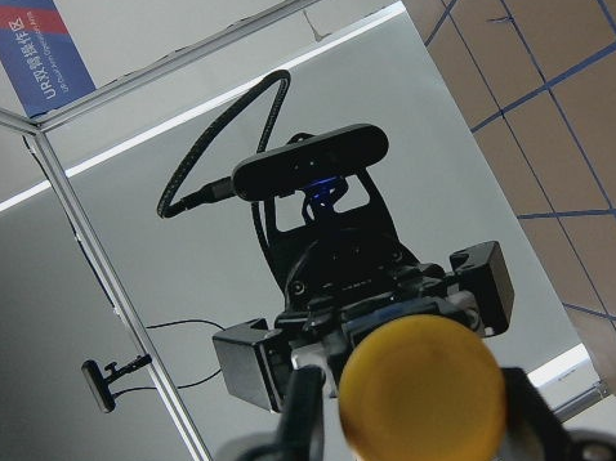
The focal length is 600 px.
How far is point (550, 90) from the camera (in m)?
1.00
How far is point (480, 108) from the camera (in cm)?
135.8
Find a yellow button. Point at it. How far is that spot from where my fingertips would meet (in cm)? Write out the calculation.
Where the fingertips would meet: pixel (408, 407), depth ≈ 16.0 cm
Yellow button: pixel (422, 397), depth ≈ 15.0 cm
Forward = object depth − fingertip depth = 15.0 − 16.0 = -1.0 cm
Right of the fingertips ≈ 0.3 cm
Down from the fingertips ≈ -0.6 cm
Distance = √(forward² + right² + down²) = √((-1.0)² + 0.3² + (-0.6)²) = 1.2 cm
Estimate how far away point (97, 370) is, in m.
1.36
